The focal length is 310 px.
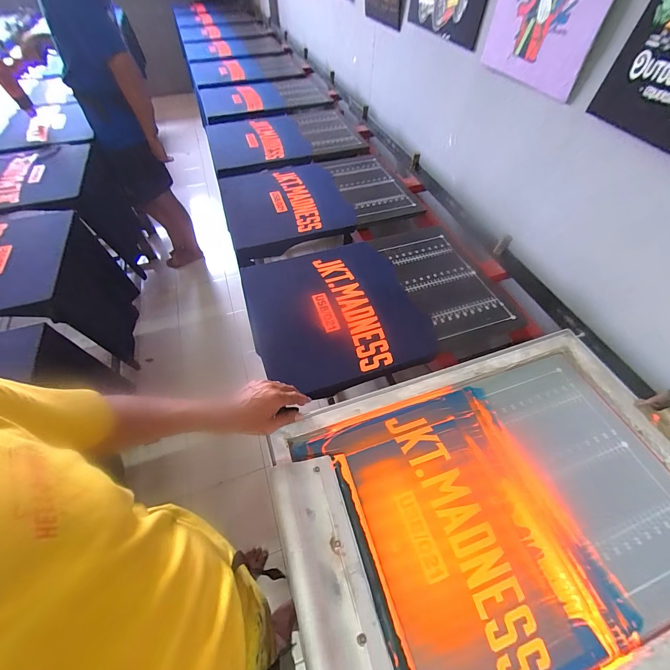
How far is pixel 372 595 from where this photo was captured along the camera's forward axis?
0.420m

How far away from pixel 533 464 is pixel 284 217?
2.838 ft

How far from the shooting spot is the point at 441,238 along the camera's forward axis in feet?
2.882

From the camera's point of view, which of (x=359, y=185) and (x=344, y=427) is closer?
(x=344, y=427)

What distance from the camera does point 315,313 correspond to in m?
0.734

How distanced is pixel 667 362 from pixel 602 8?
72.8cm

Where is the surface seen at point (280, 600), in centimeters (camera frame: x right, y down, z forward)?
(-18.1, 88.4, 104.4)

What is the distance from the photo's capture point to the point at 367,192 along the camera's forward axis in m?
1.025

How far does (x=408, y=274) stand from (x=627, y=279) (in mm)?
515

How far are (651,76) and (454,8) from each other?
23.19 inches

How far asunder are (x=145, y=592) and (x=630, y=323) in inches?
40.95

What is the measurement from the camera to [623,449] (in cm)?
54.3

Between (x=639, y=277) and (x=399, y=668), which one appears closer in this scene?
(x=399, y=668)

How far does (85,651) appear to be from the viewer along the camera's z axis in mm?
183

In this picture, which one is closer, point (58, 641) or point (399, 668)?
point (58, 641)

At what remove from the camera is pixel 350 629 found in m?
0.389

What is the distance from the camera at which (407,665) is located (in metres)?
0.388

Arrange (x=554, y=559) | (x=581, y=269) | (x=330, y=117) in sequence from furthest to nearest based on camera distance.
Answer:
(x=330, y=117) > (x=581, y=269) > (x=554, y=559)

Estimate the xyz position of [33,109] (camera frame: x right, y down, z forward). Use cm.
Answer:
(-114.9, -86.1, 119.3)

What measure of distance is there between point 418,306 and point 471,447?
33.3cm

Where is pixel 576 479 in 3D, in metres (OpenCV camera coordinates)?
(0.401, 0.239, 0.520)

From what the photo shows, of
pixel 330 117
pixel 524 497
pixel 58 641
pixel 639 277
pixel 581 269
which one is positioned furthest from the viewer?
pixel 330 117

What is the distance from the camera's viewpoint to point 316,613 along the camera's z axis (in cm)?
39.0
